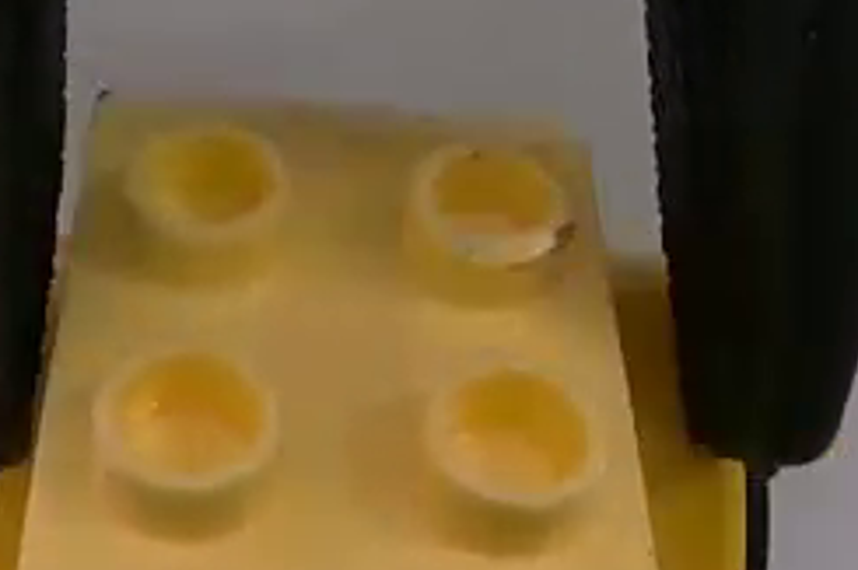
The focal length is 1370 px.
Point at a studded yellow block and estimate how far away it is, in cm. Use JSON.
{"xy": [341, 512], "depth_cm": 7.3}
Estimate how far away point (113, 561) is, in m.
0.07
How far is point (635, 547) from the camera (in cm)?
7.2
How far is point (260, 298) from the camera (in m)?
0.08
